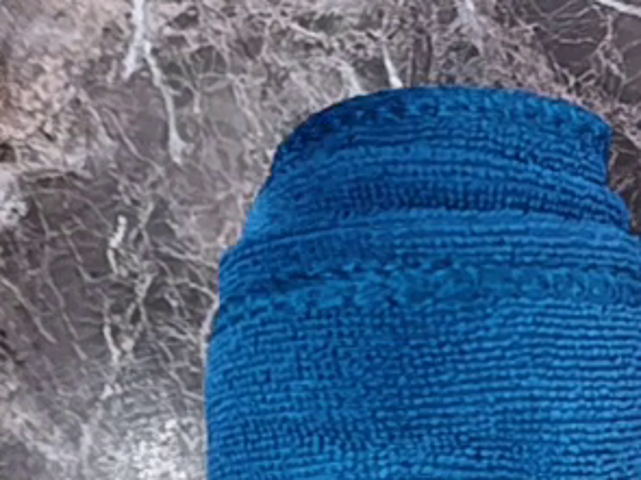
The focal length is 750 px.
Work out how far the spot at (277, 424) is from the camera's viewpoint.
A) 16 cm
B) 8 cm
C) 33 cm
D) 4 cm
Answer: B
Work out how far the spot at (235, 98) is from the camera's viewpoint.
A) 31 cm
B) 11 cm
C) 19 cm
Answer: C
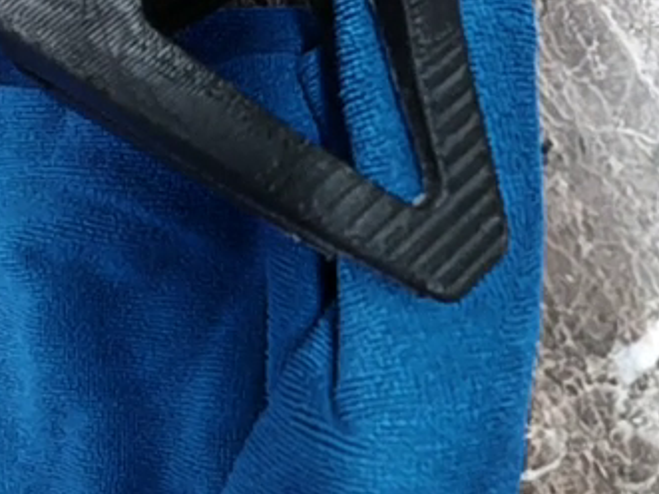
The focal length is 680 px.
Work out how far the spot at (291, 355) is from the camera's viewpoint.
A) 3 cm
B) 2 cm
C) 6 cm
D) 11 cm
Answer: D
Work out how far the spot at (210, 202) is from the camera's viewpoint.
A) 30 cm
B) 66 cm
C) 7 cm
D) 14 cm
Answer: D
